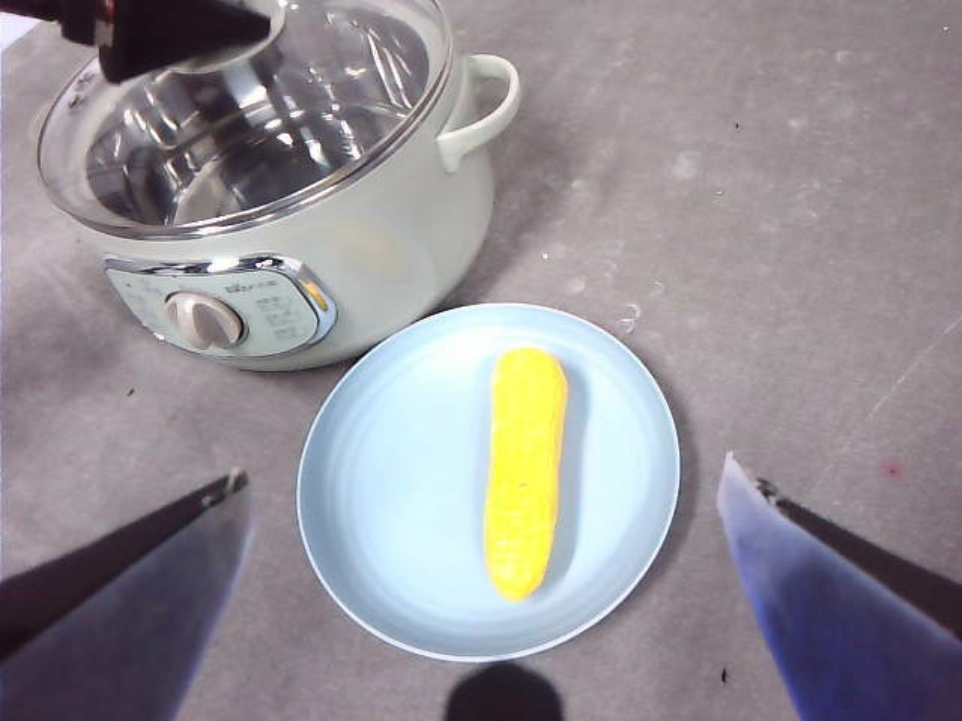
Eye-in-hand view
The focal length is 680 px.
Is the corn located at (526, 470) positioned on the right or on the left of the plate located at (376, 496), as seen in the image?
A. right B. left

A

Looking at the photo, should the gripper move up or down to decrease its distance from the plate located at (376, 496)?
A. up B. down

B

